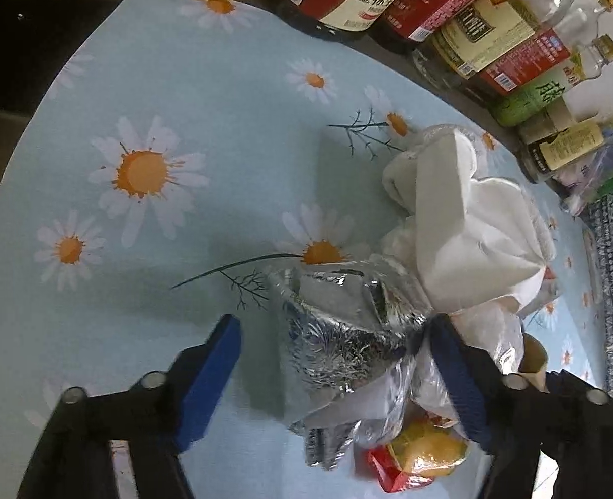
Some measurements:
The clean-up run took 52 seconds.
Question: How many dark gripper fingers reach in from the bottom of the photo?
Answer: Two

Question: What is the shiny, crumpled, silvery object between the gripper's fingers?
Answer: A foil bag or wrapper

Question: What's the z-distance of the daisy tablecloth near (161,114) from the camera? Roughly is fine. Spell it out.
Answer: Fifteen centimetres.

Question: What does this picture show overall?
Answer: A two-fingered gripper reaches over a flower-patterned table covering towards crumpled packaging, with several bottles standing at the back.

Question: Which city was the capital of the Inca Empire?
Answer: Cusco was the capital of the Inca Empire.

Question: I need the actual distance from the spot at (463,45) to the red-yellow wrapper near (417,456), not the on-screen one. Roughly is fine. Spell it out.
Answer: Thirty-two centimetres.

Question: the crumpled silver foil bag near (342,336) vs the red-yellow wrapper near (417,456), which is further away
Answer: The red-yellow wrapper.

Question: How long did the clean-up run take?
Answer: 52 seconds

